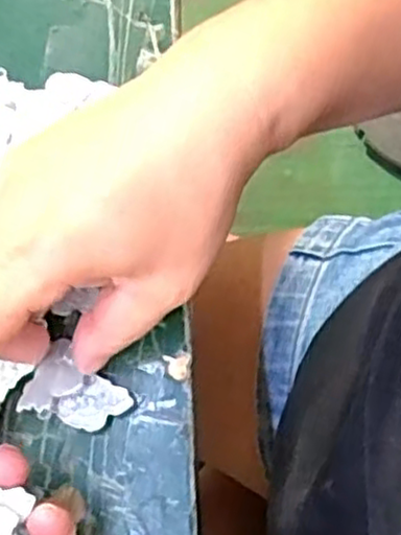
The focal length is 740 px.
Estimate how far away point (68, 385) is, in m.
0.277
